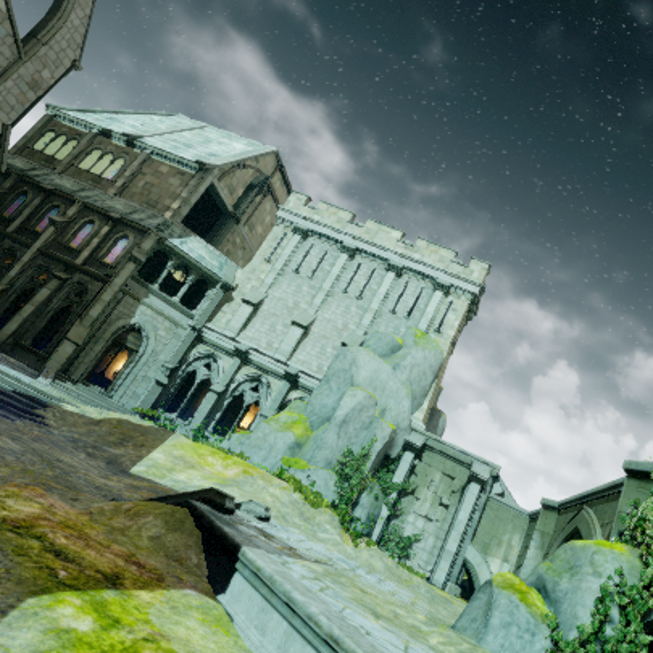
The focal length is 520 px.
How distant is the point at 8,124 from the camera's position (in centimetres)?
2630

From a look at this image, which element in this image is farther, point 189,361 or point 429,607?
point 189,361

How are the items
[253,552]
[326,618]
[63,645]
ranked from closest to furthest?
[63,645] → [326,618] → [253,552]

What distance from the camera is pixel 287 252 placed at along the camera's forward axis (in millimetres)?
32443

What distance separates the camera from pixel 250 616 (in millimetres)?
7776

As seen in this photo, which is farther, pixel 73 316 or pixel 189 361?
pixel 189 361

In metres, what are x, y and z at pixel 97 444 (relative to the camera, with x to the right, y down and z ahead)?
(-7.61, 3.92, 19.03)

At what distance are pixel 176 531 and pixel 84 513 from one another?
164 centimetres

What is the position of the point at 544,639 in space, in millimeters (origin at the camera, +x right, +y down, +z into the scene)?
(3954, 5608, 9132)

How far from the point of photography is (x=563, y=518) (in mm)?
17720

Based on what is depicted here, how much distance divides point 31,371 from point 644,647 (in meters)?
26.1

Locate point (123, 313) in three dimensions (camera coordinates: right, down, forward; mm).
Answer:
(-10592, -814, 29271)

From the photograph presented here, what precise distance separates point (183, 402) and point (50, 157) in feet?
59.3

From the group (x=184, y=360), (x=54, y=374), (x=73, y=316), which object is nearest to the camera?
(x=54, y=374)

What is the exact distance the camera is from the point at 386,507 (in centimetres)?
2495

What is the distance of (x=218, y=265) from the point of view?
32.3m

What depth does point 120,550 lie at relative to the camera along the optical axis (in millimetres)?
8857

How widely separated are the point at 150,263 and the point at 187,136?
989cm

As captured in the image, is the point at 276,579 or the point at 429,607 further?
the point at 429,607

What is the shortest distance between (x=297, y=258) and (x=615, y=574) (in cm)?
2592

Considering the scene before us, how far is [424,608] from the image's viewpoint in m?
13.8

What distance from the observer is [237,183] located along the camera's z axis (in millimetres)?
35865

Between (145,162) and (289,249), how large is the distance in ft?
35.1
